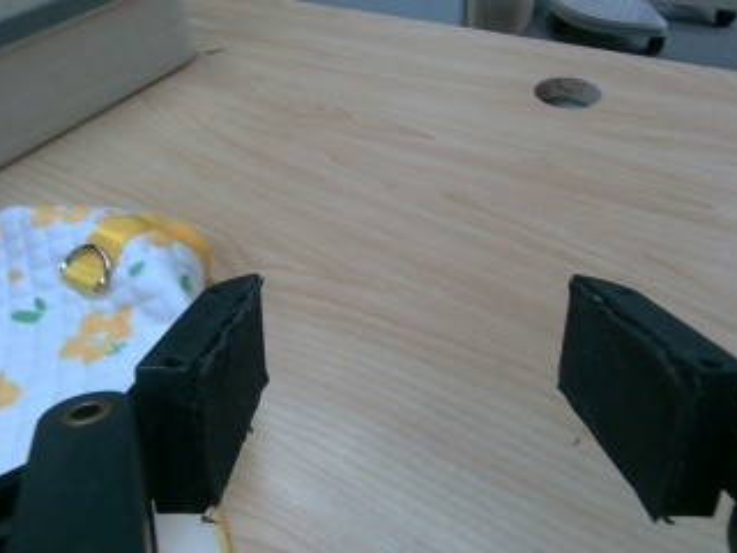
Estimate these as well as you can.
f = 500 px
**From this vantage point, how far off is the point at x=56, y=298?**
22 centimeters

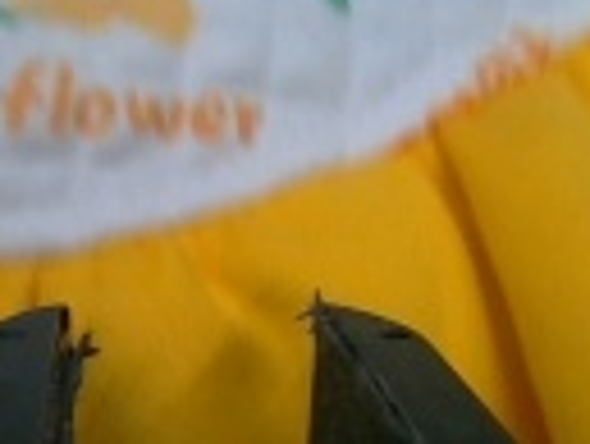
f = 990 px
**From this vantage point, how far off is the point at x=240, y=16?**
14 centimeters

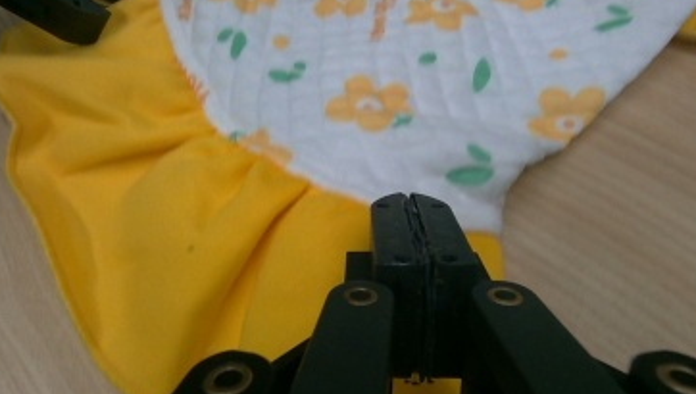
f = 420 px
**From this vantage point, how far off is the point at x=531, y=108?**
16 centimeters

